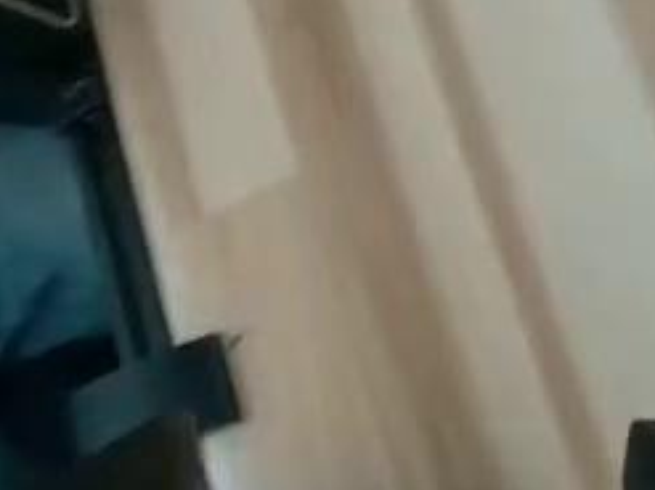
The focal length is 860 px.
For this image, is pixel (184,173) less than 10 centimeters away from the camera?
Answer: No
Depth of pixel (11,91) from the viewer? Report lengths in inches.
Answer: 10.9 inches
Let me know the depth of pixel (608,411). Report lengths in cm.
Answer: 18.8 centimeters
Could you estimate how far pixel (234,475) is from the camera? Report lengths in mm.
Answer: 231 millimeters
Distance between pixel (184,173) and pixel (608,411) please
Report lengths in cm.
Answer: 13.6 centimeters
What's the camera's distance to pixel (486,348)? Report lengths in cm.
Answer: 20.3 centimeters
